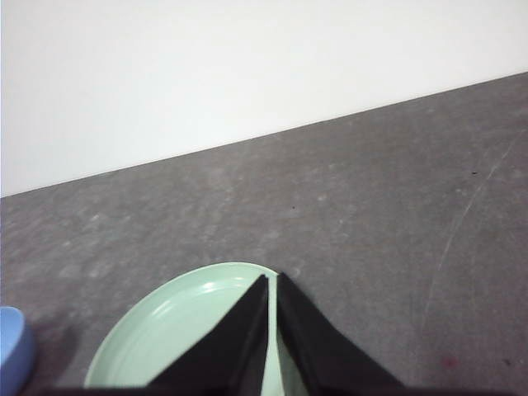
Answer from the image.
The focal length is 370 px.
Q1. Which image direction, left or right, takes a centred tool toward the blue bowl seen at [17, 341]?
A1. left

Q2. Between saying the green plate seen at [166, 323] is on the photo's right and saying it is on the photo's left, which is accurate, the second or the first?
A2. the second

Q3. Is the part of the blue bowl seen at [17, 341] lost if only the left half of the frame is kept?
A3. no

